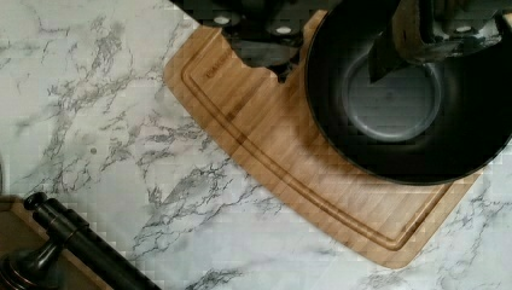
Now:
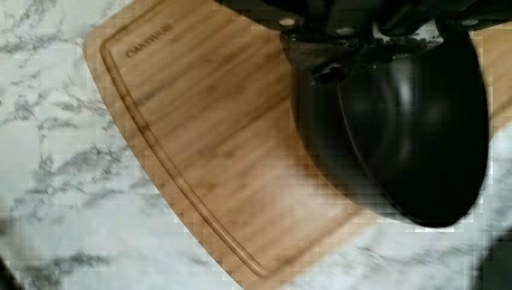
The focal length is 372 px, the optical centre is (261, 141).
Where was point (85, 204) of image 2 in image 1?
[202, 224]
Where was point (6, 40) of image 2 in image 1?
[84, 91]
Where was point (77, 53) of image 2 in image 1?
[156, 87]
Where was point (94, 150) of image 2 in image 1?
[197, 171]
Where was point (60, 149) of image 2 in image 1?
[165, 178]
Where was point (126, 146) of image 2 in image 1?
[226, 161]
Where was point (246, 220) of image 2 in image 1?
[362, 199]
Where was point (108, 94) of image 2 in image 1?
[200, 115]
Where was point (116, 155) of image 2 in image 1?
[218, 171]
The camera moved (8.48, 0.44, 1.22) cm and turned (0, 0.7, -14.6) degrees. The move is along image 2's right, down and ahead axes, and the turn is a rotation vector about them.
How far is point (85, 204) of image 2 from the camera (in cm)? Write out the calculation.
Same point in image 1: (202, 224)
Lens distortion: small
Without the rotation = (202, 224) rotated by (0, -0.7, 14.6) degrees = (178, 206)
Disparity in x = 178 - 85 = 93 px
Pixels from centre = 178 - 261 = -83 px
Depth = (focal length * move right - pixels from centre * move ahead) / disparity = (372 * 8.48 - (-83) * 1.22) / 93 = (3154.56 - (-101.26)) / 93 = 3255.82 / 93 = 35.0 cm
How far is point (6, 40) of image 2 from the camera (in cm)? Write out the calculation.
Same point in image 1: (84, 91)
Lens distortion: small
Without the rotation = (84, 91) rotated by (0, -0.7, 14.6) degrees = (97, 47)
Disparity in x = 97 - 6 = 91 px
Pixels from centre = 97 - 261 = -164 px
Depth = (focal length * move right - pixels from centre * move ahead) / disparity = (372 * 8.48 - (-164) * 1.22) / 91 = (3154.56 - (-200.08)) / 91 = 3354.64 / 91 = 36.9 cm
